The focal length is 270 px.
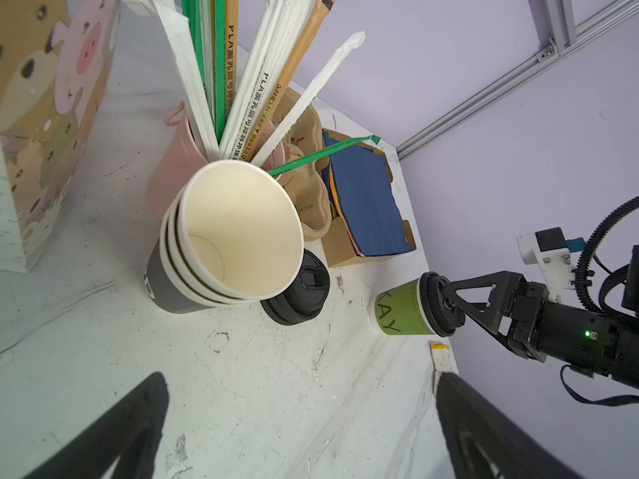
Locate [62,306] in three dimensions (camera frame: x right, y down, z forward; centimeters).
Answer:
(-20.0, 4.9, 20.0)

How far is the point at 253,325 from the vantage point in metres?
0.308

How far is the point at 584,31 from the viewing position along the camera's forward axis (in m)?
0.562

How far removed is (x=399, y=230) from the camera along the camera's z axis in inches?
20.97

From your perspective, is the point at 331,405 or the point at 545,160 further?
the point at 545,160

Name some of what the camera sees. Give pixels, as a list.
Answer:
- pink mug (168, 183)

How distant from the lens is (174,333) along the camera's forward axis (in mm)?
248

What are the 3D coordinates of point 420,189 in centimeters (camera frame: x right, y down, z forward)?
(29.8, -14.0, 81.1)

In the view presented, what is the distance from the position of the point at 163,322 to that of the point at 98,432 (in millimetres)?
205

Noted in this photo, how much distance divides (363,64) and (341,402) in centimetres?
58.3

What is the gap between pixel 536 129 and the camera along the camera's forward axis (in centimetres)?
62.7

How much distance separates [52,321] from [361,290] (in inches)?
15.27

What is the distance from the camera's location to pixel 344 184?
1.449 ft

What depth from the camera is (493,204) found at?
26.69 inches

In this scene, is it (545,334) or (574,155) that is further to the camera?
(574,155)

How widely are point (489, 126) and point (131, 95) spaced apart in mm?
765

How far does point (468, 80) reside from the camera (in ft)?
2.129

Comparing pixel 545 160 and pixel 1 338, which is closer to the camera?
pixel 1 338
